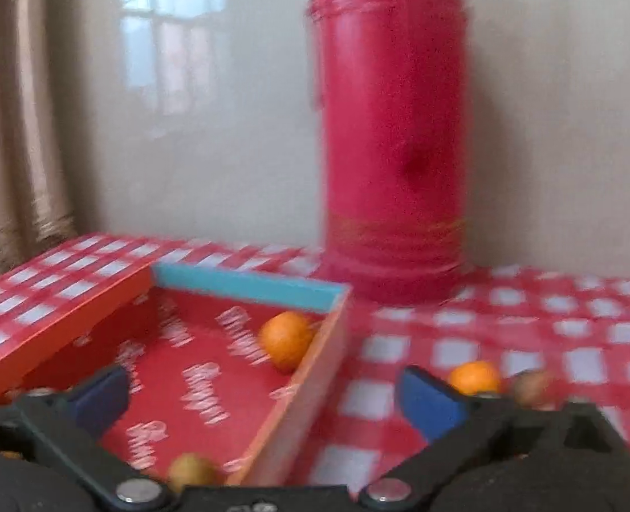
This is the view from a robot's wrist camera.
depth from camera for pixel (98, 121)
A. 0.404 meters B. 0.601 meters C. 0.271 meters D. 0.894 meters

B

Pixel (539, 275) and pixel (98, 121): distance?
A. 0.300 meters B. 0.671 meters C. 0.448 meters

B

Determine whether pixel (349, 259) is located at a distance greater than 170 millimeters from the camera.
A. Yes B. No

A

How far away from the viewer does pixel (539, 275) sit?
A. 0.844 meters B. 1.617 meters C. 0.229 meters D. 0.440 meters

D

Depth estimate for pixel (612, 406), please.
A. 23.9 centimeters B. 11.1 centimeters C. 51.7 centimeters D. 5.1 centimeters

A

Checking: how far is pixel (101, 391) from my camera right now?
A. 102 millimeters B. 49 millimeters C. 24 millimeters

A

